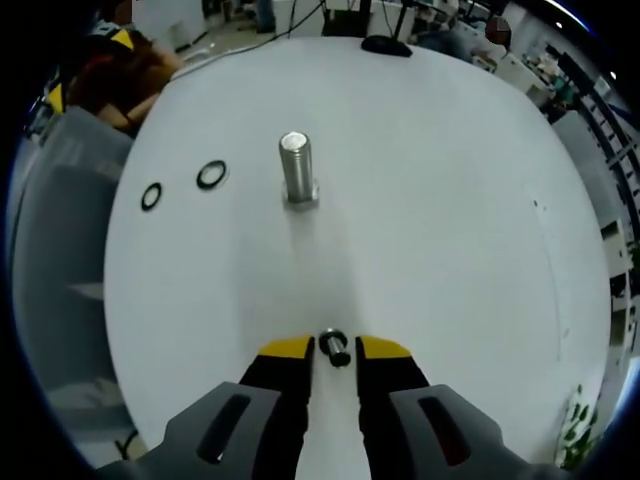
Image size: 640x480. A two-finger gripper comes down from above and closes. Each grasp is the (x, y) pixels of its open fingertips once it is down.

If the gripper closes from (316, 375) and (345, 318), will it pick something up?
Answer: Yes

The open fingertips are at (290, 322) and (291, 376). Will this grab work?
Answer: No

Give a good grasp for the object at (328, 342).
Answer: [[331, 373], [334, 322]]

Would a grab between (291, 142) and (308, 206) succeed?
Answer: Yes

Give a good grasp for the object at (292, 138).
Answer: [[260, 184], [336, 169]]

